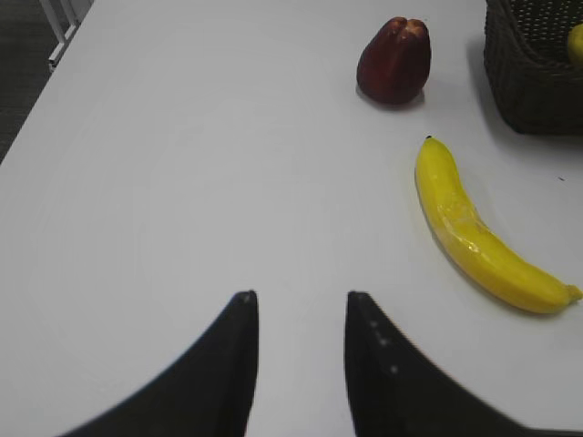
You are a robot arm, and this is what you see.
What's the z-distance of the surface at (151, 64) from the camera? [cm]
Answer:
52.1 cm.
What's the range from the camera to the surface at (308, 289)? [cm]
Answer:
34.5 cm.
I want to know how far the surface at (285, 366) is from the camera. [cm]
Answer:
31.1 cm.
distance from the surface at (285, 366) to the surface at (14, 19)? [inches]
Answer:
92.9 in.
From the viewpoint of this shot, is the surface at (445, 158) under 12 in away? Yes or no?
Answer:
No.
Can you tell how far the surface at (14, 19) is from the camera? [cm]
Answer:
206.1 cm.
